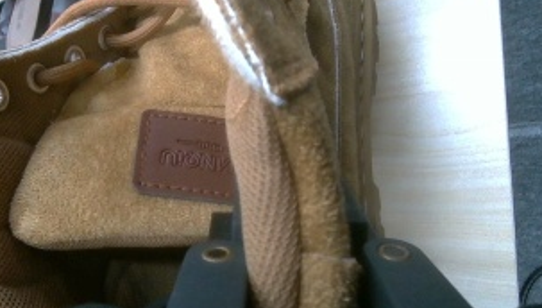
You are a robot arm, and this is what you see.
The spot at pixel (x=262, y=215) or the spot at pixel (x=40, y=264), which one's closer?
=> spot at pixel (x=262, y=215)
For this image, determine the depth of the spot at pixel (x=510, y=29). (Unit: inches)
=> 31.7
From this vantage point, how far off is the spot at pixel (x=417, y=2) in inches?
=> 9.1
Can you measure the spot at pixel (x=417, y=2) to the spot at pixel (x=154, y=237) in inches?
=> 8.1
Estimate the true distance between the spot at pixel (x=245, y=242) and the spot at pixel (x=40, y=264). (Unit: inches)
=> 2.4
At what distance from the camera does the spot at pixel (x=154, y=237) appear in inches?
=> 3.8
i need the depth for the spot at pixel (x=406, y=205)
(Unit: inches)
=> 9.3
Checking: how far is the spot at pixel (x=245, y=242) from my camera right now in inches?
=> 2.9
